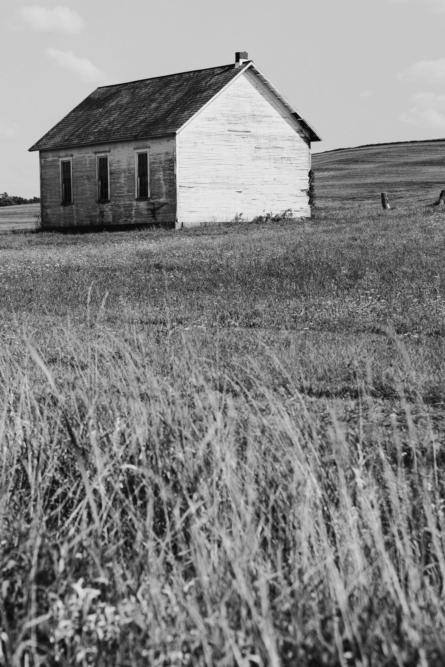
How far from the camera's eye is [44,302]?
15.8 m

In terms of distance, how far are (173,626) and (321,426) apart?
279 centimetres

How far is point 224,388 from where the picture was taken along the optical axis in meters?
6.50

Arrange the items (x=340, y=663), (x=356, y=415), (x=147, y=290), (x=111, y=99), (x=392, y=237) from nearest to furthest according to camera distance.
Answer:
(x=340, y=663) → (x=356, y=415) → (x=147, y=290) → (x=392, y=237) → (x=111, y=99)

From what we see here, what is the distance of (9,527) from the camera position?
15.1ft

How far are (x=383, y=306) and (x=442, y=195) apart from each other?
2170 cm

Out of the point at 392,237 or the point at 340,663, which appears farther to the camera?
the point at 392,237

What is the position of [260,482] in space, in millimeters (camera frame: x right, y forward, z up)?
(189, 4831, -735)

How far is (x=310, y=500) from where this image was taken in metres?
4.38

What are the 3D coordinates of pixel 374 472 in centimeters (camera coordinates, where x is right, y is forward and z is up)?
(79, 511, -72)

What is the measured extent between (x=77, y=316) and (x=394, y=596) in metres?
10.8

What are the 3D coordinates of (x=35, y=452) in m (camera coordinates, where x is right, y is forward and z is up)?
(-1.05, 5.50, -0.67)

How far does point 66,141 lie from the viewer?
38.2 metres

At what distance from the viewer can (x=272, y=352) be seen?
8080 mm

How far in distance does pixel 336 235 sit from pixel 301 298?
10.1 metres

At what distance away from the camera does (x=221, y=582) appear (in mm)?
3538

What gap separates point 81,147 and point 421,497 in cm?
3463

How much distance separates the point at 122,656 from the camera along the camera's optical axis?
11.0 feet

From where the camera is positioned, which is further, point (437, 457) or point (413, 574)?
point (437, 457)

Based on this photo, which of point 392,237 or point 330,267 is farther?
point 392,237

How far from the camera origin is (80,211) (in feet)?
125

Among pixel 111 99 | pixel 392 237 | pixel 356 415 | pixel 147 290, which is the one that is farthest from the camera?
pixel 111 99

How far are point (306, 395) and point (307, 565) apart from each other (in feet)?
11.6
